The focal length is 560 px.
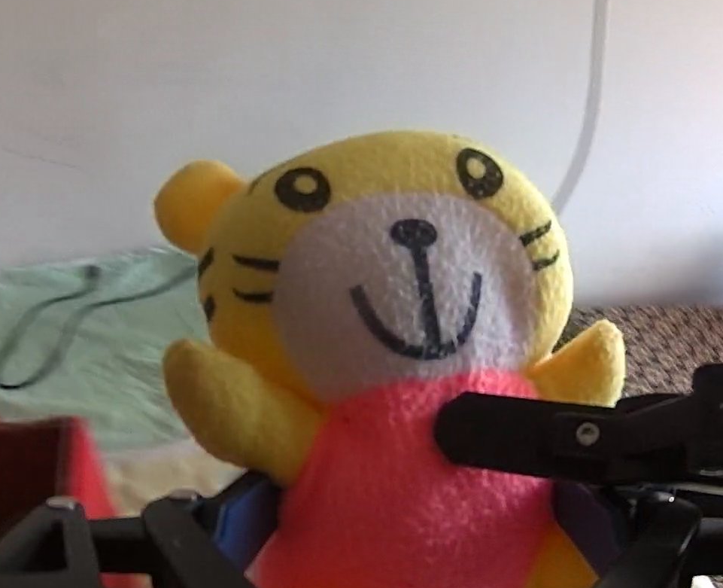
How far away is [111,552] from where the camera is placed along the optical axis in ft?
0.29

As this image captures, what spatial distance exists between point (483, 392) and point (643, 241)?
2.785 ft

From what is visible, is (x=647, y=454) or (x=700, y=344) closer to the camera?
(x=647, y=454)

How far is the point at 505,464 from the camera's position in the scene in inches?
4.37

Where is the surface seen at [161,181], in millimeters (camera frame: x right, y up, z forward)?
(-228, 128, 597)

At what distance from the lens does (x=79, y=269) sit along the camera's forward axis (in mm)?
595

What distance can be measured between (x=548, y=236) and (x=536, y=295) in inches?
0.66

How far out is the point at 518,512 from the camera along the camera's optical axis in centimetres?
11.8

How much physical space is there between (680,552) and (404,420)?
68mm

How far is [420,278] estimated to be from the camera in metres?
0.13

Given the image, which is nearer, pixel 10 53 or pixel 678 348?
pixel 10 53

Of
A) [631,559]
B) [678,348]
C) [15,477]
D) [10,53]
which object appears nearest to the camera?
[631,559]

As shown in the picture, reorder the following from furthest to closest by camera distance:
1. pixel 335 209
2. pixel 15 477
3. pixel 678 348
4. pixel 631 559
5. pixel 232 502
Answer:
pixel 678 348 > pixel 15 477 > pixel 335 209 > pixel 232 502 > pixel 631 559

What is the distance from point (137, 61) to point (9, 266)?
28.9cm

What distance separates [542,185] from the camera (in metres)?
0.74

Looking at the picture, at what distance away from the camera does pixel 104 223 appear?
1.972 ft

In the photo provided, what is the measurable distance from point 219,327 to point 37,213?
0.56 m

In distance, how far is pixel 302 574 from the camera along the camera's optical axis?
0.12 metres

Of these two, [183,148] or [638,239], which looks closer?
[183,148]

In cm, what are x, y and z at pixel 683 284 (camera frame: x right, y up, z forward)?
(61.0, 2.5, 94.1)

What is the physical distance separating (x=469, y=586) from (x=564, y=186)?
722mm

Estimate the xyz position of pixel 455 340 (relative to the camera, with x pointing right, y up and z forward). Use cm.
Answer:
(2.2, -1.1, 13.0)

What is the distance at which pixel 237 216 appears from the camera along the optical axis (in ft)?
0.45
